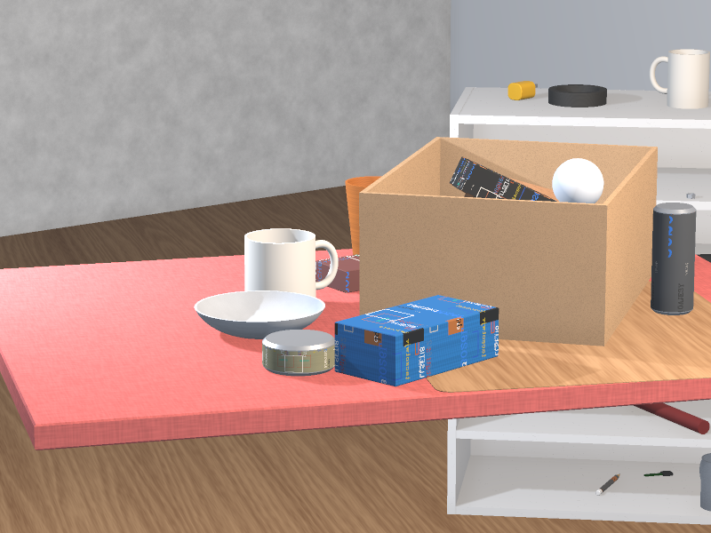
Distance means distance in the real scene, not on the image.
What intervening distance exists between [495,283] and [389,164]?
14.074 feet

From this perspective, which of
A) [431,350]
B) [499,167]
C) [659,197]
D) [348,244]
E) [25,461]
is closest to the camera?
[431,350]

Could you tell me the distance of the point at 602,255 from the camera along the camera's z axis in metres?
2.894

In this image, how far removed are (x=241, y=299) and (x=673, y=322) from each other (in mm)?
533

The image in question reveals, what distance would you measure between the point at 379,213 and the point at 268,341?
0.246 m

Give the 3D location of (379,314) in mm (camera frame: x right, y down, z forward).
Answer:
(27, 55, 2831)

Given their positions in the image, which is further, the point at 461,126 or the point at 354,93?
the point at 354,93

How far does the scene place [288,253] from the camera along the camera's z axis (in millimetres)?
3052

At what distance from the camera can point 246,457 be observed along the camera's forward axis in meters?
4.576

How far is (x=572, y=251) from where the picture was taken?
2.903 metres

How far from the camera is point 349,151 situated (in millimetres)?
7114

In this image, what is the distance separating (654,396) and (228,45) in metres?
4.135

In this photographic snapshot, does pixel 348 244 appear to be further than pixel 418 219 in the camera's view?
Yes

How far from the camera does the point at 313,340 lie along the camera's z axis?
2.811 meters

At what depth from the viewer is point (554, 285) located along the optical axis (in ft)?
9.572

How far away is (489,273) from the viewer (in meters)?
2.935

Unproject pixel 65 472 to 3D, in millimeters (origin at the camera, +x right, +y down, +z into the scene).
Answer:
(-528, 374, 4488)

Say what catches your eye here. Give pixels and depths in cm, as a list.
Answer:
- box (416,340): 276.0 cm
- can (673,258): 304.3 cm
